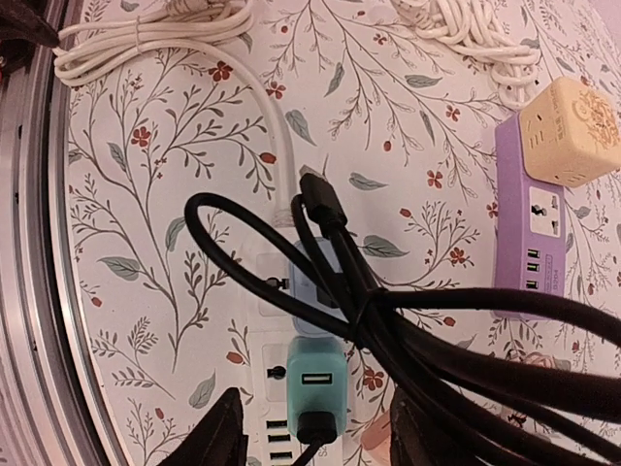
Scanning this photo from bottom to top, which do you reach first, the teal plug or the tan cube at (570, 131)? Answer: The teal plug
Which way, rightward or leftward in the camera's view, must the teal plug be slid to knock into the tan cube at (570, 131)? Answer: Rightward
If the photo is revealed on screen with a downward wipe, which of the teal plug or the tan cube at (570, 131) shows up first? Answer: The tan cube
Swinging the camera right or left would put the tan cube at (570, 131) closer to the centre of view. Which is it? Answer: Right
